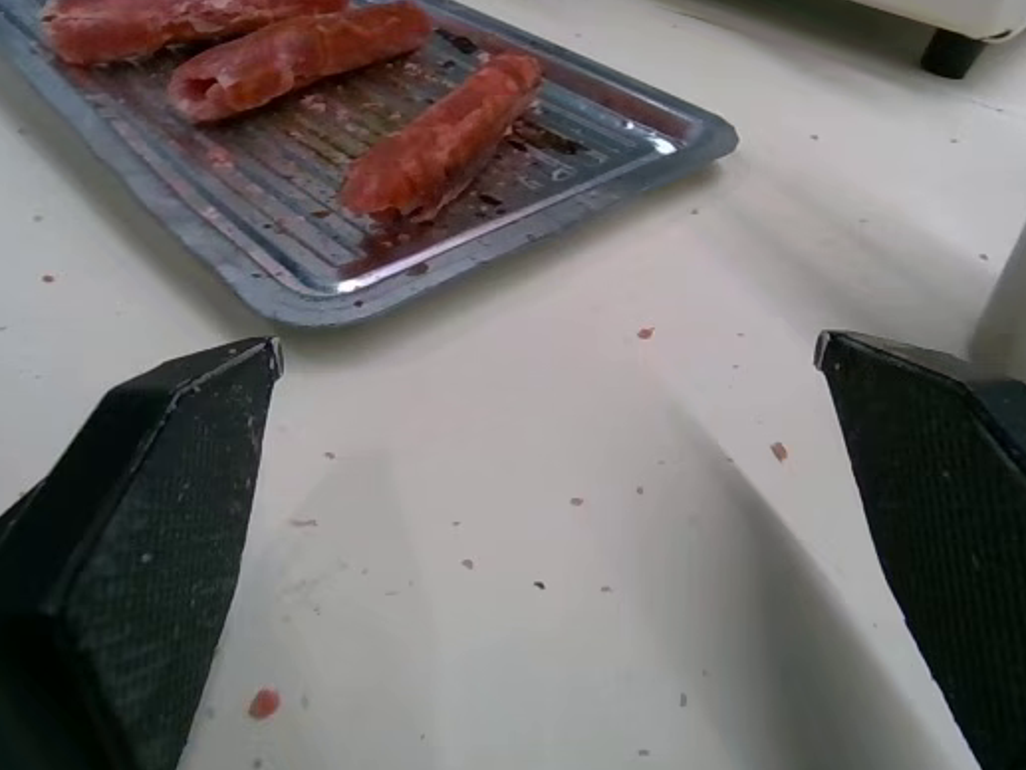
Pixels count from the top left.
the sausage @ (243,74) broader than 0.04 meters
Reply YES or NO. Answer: NO
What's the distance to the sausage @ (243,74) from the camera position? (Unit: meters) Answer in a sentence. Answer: Looking through the camera, the sausage @ (243,74) is about 0.195 meters away.
